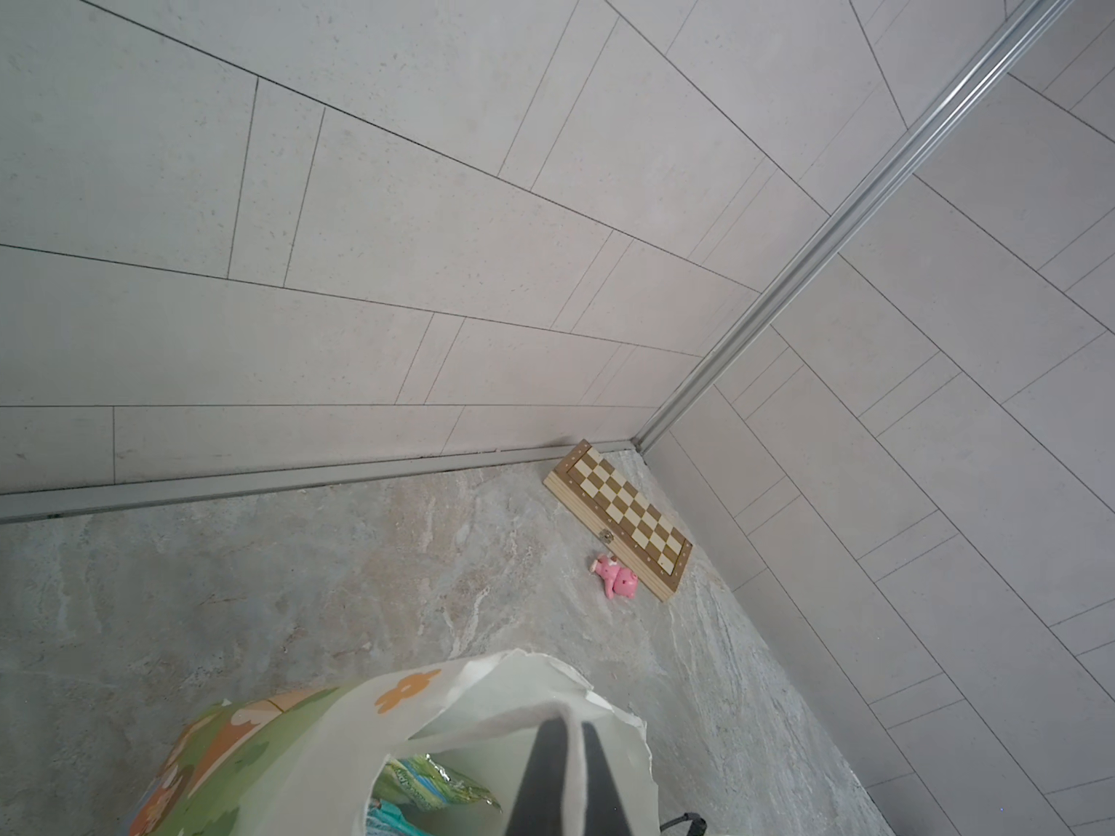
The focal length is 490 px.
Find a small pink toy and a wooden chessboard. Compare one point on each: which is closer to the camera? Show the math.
Small pink toy: pixel (618, 579), depth ≈ 66.5 cm
Wooden chessboard: pixel (585, 480), depth ≈ 73.7 cm
Compare the depths: 66.5 < 73.7
Closer: small pink toy
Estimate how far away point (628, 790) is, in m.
0.09
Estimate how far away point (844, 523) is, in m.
0.78
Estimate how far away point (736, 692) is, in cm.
68.3
